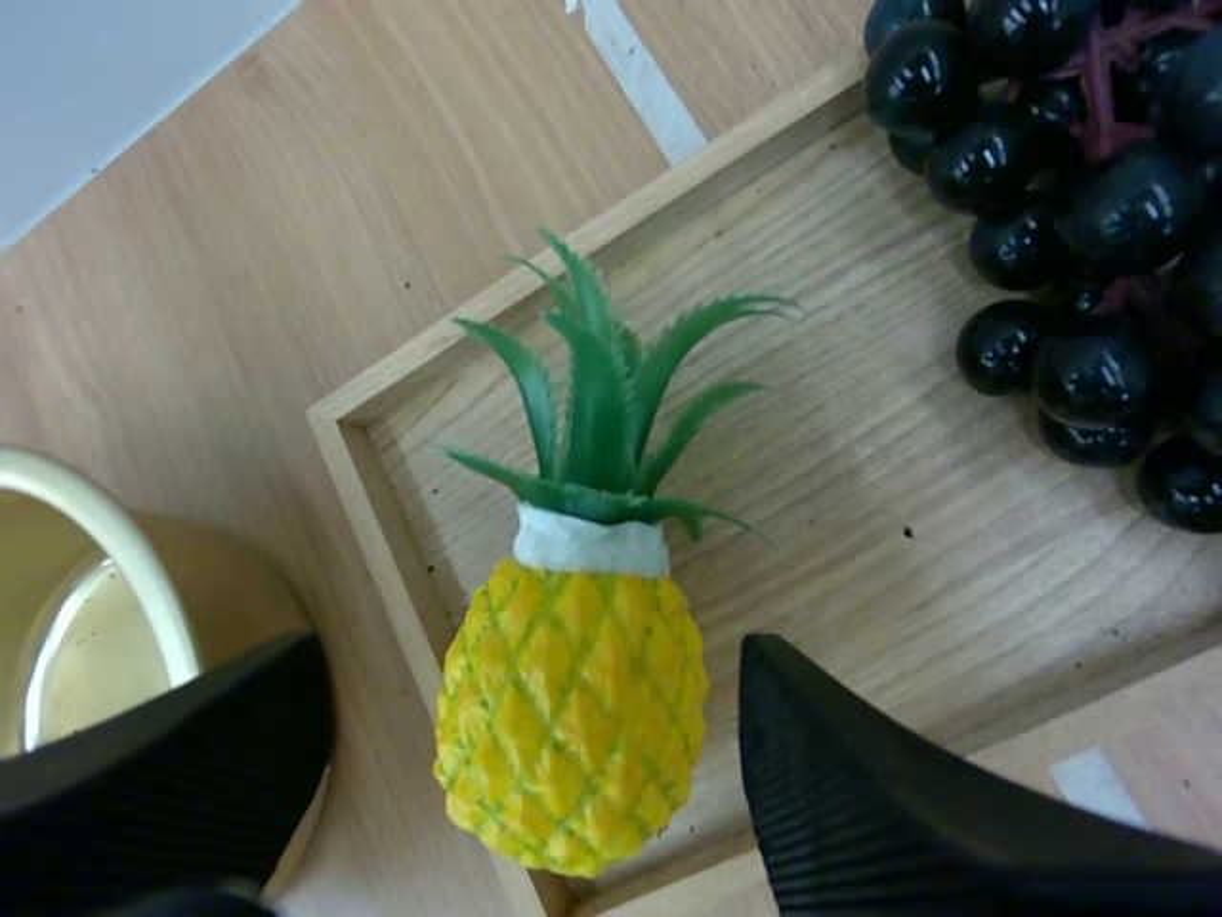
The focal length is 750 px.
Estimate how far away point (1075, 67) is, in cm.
14.1
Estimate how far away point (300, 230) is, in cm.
25.0
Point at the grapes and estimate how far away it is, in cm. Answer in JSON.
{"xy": [1070, 230], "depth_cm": 13.2}
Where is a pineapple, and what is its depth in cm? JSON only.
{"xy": [569, 696], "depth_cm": 13.8}
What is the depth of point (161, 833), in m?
0.075
